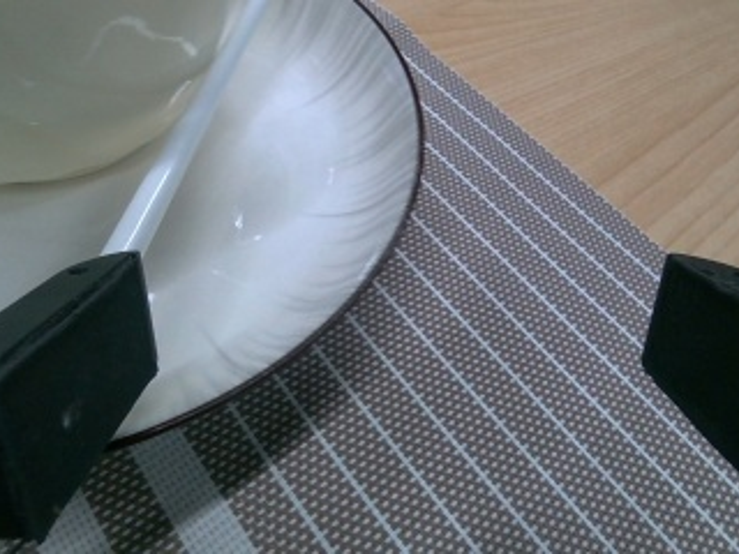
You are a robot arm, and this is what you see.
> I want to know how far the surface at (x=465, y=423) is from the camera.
5.0 inches
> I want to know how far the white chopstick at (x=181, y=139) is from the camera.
5.9 inches
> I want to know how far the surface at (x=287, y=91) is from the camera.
6.6 inches
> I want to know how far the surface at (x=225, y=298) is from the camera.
4.9 inches
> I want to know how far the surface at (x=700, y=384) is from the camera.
3.0 inches
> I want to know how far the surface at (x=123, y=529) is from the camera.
4.1 inches
